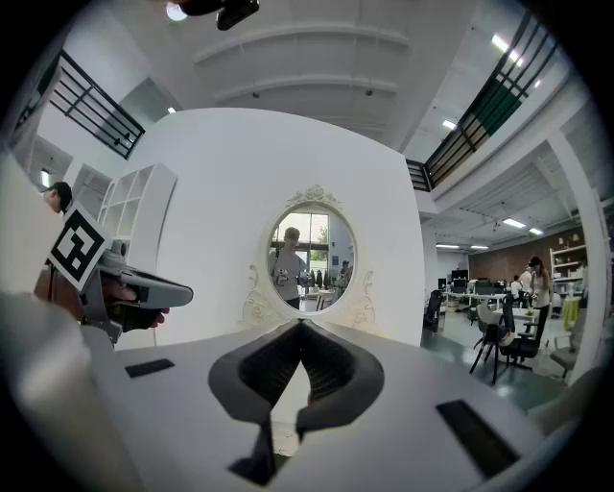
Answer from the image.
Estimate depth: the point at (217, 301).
Roughly 76.7 cm.
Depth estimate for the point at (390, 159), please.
85.1 cm.
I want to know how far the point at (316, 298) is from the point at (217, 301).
About 58.5 cm.
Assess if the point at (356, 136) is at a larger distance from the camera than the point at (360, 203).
yep
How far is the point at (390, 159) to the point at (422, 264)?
approx 75.5 cm
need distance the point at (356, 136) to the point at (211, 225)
roughly 119.7 cm
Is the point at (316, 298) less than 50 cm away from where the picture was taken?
nope
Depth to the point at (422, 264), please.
Looks like 71.0 cm.
